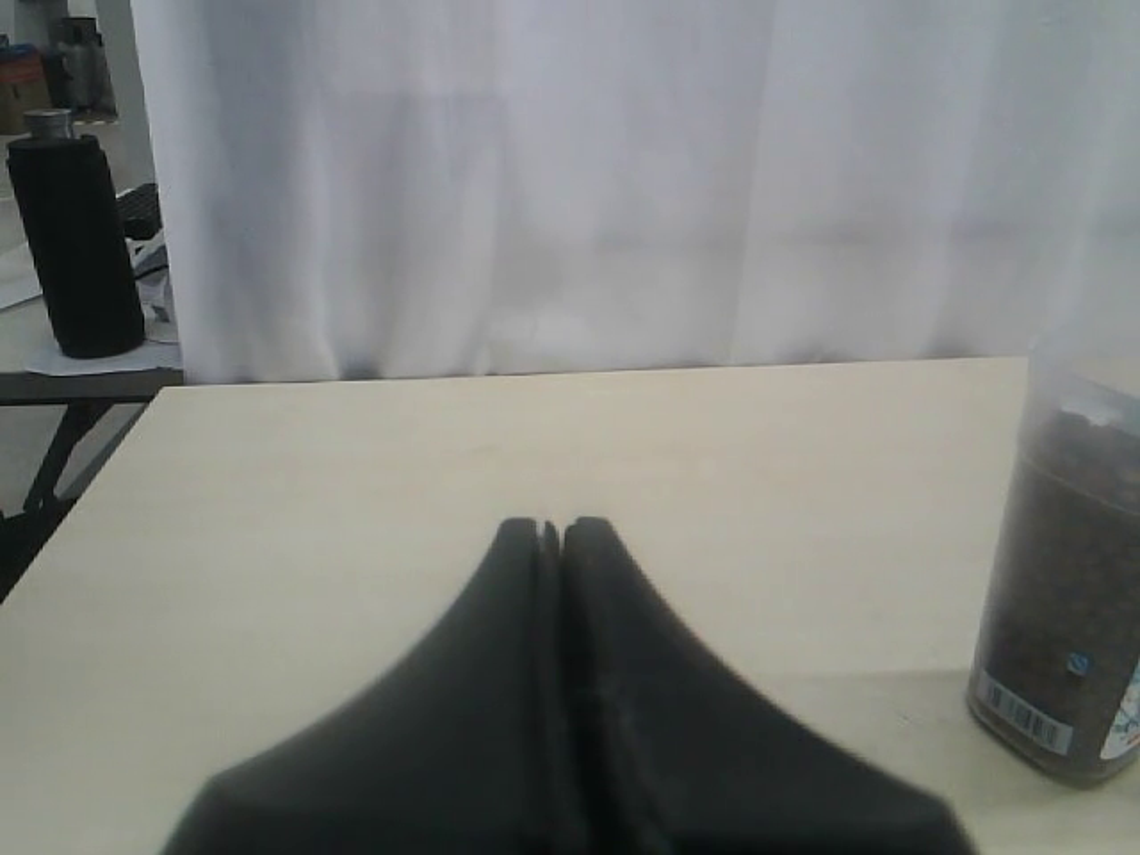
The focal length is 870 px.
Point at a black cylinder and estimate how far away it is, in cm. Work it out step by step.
Position in the image: (61, 177)
Edge pixels: (50, 138), (108, 355)
Apparent size = √((108 − 50)² + (355 − 138)²) = 225 px
Physical size ≈ 18.7 cm
Depth = focal length × physical size ÷ apparent size = 870 × 18.7 ÷ 225 = 72.3 cm
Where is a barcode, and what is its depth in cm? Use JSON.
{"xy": [1046, 731], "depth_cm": 34.3}
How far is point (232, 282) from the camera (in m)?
0.641
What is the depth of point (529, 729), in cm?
6.6
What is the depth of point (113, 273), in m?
0.776
